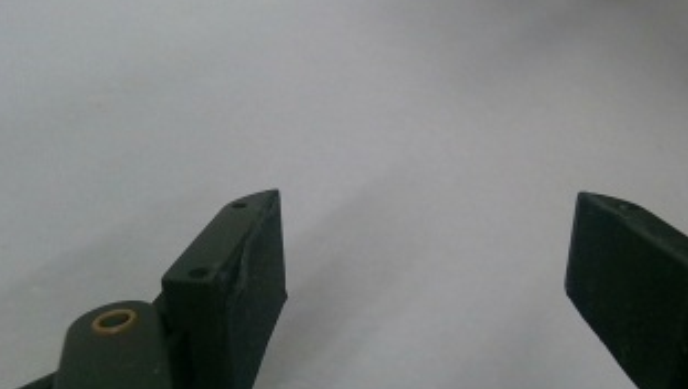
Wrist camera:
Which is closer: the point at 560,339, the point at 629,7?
The point at 560,339.
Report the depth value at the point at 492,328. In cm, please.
15.1 cm.
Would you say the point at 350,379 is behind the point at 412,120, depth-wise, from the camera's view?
Nope.
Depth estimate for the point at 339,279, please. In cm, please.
14.6 cm.
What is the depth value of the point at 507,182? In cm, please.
18.1 cm.
